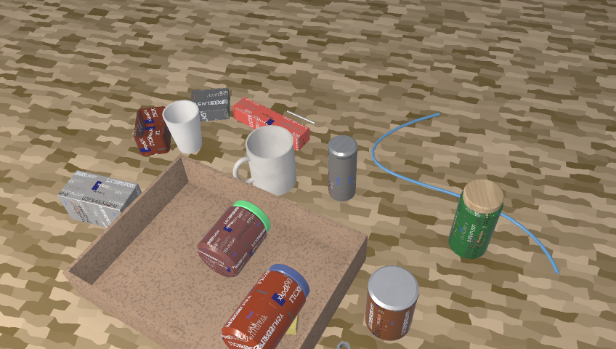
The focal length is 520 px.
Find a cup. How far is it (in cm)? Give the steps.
Pixel: (186, 130)
Edge pixels: (175, 102), (198, 149)
Span in the image = √((198 − 175)² + (149 − 102)²) = 52 px
True span ≈ 10.8 cm
Depth = focal length × true span ÷ span in the image = 520 × 10.8 ÷ 52 = 108.0 cm
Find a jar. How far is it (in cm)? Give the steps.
Pixel: (476, 218)
Edge pixels: (455, 212), (495, 225)
Span in the image = √((495 − 455)² + (225 − 212)²) = 42 px
True span ≈ 6.5 cm
Depth = focal length × true span ÷ span in the image = 520 × 6.5 ÷ 42 = 80.5 cm
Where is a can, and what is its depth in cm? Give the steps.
Pixel: (342, 167)
Edge pixels: (328, 168), (356, 168)
Span in the image = 356 − 328 = 28 px
True span ≈ 5.0 cm
Depth = focal length × true span ÷ span in the image = 520 × 5.0 ÷ 28 = 92.9 cm
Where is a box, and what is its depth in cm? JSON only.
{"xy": [212, 103], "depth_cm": 117.5}
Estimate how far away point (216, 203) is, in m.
1.018
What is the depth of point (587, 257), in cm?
91.0
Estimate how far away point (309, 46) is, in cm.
135.6
